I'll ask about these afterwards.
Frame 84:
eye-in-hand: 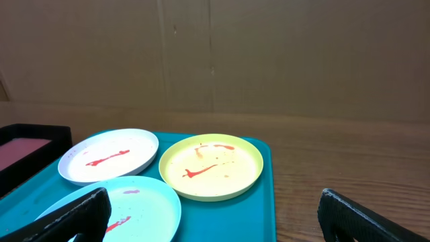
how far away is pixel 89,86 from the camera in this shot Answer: Measured from the camera, pixel 89,86 is 72 cm away.
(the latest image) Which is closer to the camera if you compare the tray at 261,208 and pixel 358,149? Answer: Of the tray at 261,208 and pixel 358,149, the camera is closer to the tray at 261,208.
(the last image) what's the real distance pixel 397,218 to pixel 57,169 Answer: The real-world distance between pixel 397,218 and pixel 57,169 is approximately 56 cm.
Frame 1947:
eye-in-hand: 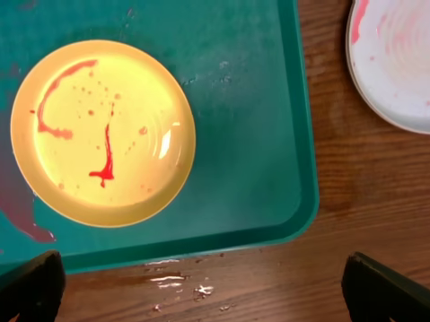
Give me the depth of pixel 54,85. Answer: The camera's distance to pixel 54,85 comes out to 29 cm.
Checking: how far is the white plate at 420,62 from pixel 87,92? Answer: distance from the white plate at 420,62 to pixel 87,92 is roughly 33 cm
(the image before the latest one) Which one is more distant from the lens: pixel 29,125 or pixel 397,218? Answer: Between pixel 397,218 and pixel 29,125, the one that lies farther from the camera is pixel 29,125.
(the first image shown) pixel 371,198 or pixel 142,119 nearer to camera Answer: The nearer to the camera, of pixel 371,198 and pixel 142,119, is pixel 371,198.
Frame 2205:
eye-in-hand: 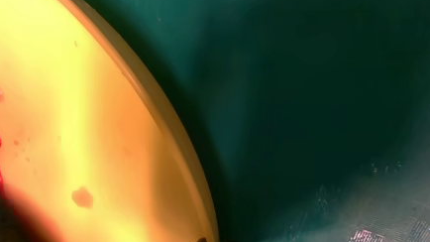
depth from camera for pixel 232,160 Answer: The depth of pixel 232,160 is 9 cm.
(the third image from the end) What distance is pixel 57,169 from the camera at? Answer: The z-distance from the camera to pixel 57,169 is 42 cm.
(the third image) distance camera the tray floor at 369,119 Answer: The tray floor at 369,119 sits 7 cm from the camera.
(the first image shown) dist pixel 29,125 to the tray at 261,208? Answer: Measured point to point, pixel 29,125 and the tray at 261,208 are 57 cm apart.
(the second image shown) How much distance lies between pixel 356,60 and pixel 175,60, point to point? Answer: Pixel 356,60 and pixel 175,60 are 18 cm apart.
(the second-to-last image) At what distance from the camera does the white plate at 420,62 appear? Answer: The white plate at 420,62 lies at roughly 29 cm from the camera.
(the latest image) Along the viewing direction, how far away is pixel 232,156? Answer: The distance from the camera to pixel 232,156 is 9 cm.
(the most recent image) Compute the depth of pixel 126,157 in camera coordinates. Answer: Pixel 126,157 has a depth from the camera of 10 cm.
